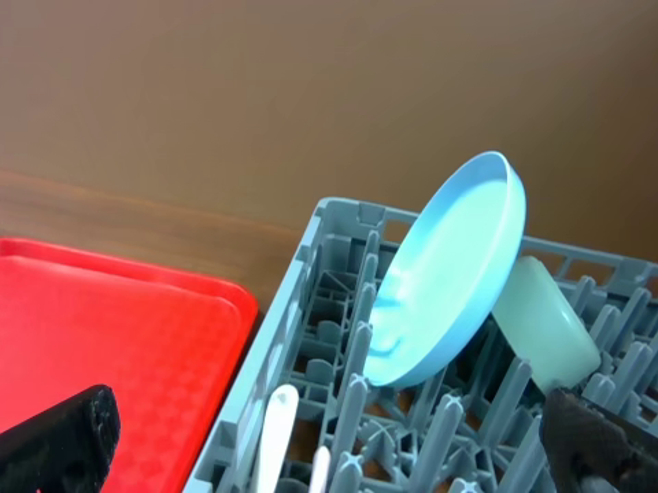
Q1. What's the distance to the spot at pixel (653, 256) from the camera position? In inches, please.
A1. 23.5in

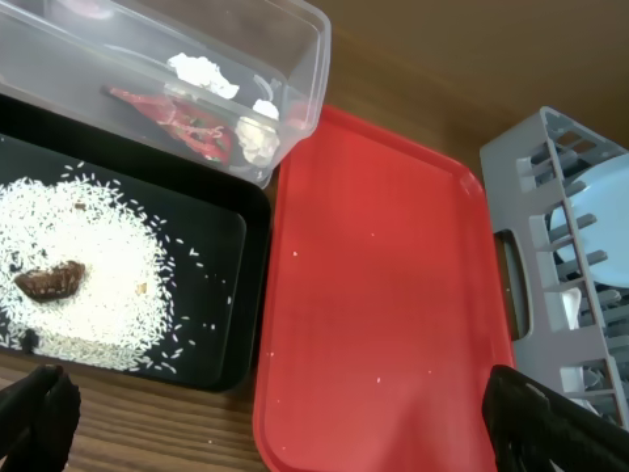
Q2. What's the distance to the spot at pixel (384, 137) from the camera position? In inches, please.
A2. 21.7in

